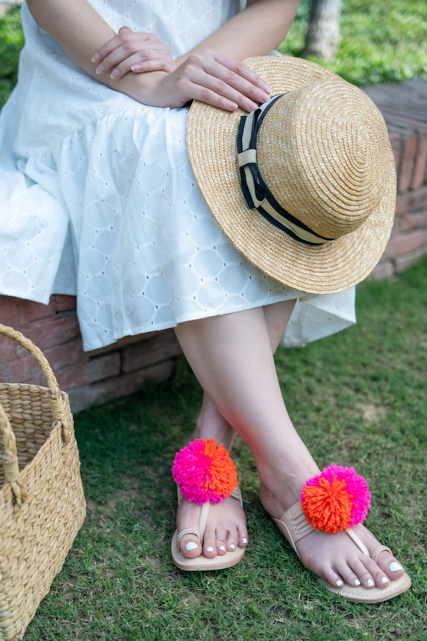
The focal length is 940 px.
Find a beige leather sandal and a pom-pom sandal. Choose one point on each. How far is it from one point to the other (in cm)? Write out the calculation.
Beige leather sandal: at (200, 531), depth ≈ 122.7 cm
Pom-pom sandal: at (337, 518), depth ≈ 117.8 cm
Gap in the image plane ≈ 17.5 cm
Depth gap = 122.7 − 117.8 = 4.9 cm
Distance = √(gap in the image plane² + depth gap²) = √(17.5² + 4.9²) = 18.2 cm
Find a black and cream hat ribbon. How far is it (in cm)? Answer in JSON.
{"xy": [258, 183], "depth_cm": 117.1}
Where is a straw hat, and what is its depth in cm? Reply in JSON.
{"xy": [300, 177], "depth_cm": 114.5}
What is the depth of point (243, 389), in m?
1.22
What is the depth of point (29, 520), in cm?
107.8
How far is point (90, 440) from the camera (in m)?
1.45
